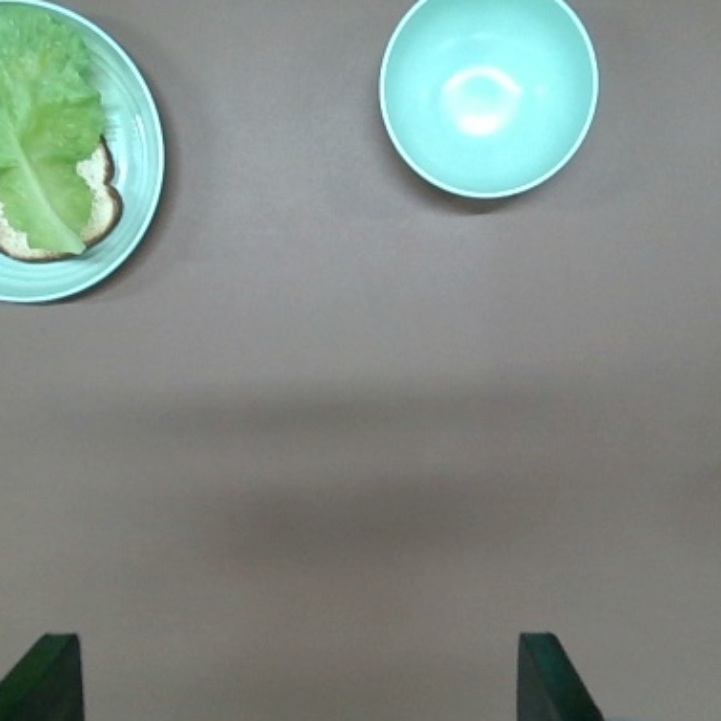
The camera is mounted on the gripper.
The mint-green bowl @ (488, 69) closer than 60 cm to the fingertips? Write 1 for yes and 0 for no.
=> 1
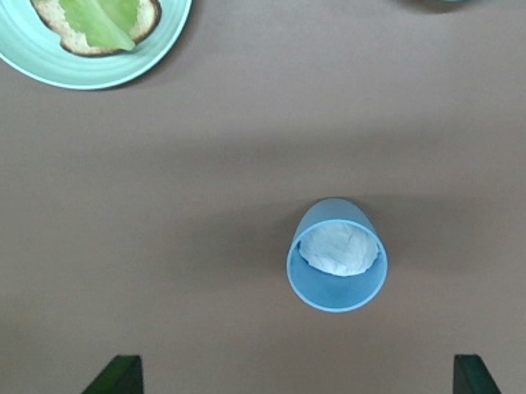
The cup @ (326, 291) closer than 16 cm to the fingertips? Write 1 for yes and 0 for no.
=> 0
